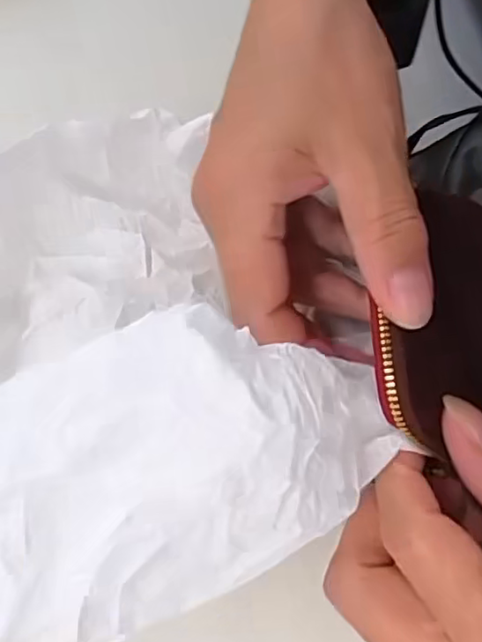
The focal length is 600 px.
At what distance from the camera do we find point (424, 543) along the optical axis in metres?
0.163

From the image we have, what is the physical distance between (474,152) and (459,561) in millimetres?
235

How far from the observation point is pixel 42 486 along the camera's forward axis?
11.3cm

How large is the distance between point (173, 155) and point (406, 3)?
132 millimetres

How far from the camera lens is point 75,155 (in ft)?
0.714

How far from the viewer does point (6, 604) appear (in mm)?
111

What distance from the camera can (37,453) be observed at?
0.112 m

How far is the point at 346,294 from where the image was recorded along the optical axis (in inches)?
8.60

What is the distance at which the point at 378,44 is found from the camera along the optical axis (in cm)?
17.4

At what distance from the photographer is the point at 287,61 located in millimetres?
176

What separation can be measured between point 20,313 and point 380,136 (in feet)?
0.439

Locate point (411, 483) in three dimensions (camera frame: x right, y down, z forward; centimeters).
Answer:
(4.8, 4.5, 17.5)

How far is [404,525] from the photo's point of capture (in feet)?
0.549

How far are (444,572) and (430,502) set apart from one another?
18 millimetres

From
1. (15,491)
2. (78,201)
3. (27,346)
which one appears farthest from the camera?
(78,201)

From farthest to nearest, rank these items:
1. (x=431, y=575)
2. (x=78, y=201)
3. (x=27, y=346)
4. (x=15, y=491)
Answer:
(x=78, y=201) > (x=27, y=346) > (x=431, y=575) > (x=15, y=491)

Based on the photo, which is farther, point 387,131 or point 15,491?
point 387,131

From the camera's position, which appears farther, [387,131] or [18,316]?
[18,316]

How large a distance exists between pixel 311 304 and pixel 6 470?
138 mm

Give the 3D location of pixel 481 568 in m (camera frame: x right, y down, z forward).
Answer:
(0.059, 0.060, 0.157)

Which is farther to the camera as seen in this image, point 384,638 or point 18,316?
point 18,316

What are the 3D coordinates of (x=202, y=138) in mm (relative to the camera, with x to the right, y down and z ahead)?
(-15, -72, 230)

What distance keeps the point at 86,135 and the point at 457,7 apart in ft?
1.152
